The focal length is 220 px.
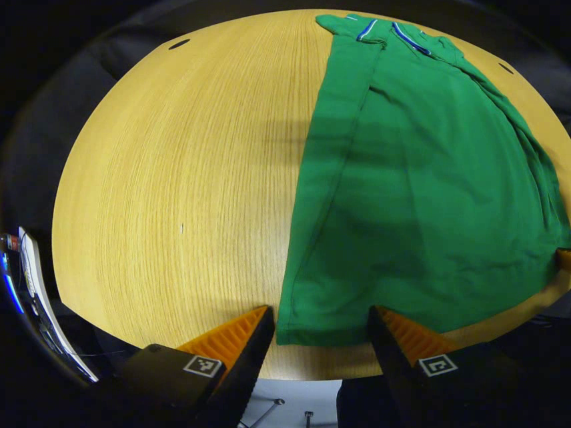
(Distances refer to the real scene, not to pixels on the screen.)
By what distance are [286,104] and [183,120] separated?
0.433ft

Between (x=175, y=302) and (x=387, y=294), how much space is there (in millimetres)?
196

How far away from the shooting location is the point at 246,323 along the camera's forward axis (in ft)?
0.412

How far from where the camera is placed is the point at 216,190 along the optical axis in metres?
0.186

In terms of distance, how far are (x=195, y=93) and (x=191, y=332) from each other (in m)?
0.330

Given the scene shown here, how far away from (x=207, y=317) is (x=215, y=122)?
0.221 metres

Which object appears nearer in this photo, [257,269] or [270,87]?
[257,269]

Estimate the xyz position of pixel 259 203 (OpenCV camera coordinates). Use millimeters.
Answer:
(-22, -10, 176)

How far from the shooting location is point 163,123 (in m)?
0.232

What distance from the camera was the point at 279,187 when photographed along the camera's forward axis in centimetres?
17.7

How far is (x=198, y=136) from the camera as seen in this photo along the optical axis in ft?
0.679

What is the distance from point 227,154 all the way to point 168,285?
15.4 centimetres

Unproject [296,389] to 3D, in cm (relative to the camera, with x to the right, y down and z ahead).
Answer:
(-0.5, 127.2, 93.3)

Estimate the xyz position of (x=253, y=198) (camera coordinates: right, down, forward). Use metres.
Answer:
(-0.027, -0.015, 0.178)

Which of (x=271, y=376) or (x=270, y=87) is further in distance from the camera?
(x=270, y=87)

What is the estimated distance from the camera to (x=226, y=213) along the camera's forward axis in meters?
0.179

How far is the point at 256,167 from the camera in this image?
0.184 meters

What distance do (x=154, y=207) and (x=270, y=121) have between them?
0.156 m

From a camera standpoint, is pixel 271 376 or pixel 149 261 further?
pixel 149 261

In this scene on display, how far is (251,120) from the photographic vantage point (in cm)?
19.8

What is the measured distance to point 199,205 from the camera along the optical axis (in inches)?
7.33
